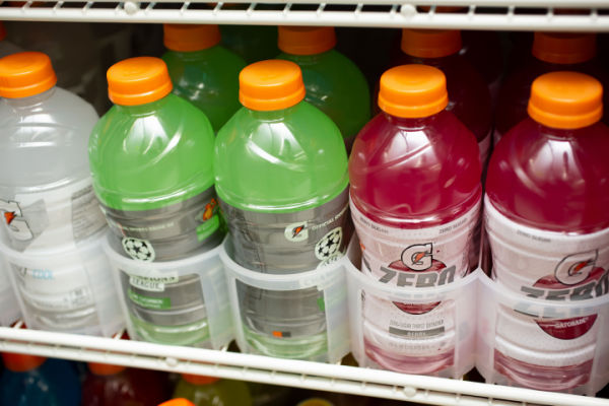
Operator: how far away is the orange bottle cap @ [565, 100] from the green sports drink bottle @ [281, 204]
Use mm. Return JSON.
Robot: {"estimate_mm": 206}
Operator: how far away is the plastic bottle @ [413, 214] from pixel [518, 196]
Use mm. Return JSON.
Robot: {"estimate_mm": 71}
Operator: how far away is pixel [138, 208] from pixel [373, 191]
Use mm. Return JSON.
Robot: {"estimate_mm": 170}
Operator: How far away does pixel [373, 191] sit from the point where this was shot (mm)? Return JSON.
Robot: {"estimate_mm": 707}
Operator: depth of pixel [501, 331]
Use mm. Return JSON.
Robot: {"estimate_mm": 724}
